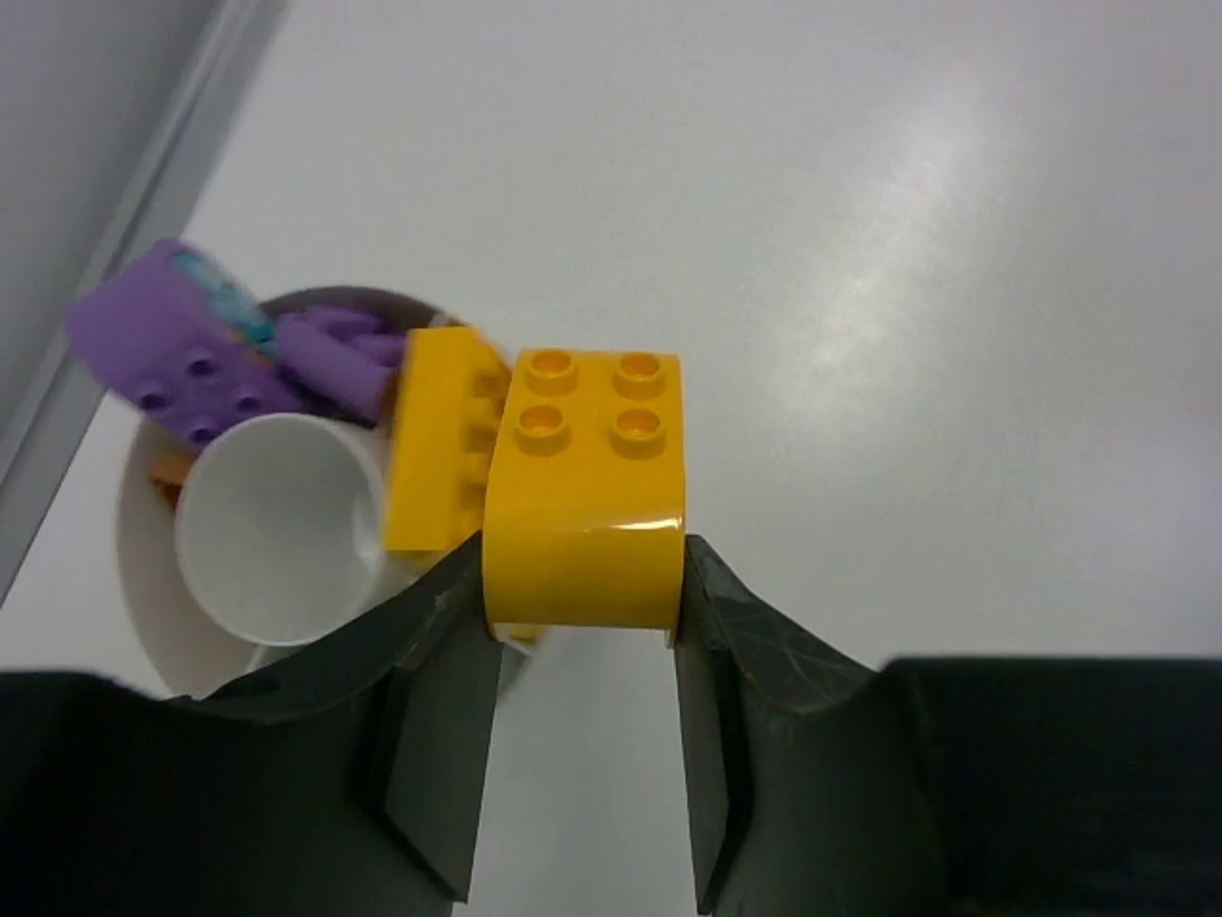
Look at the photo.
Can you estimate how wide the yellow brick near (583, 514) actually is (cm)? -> 3.1 cm
